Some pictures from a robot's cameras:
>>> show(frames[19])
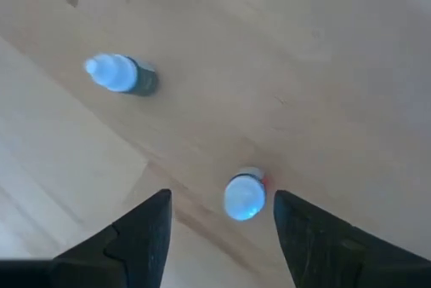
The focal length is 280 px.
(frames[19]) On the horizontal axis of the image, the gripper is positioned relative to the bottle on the right.
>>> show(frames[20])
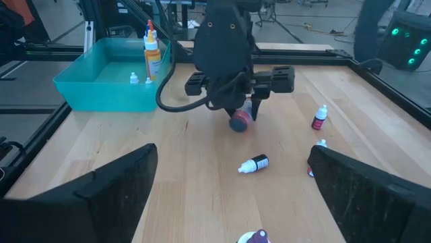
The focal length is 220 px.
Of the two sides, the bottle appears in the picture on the right.
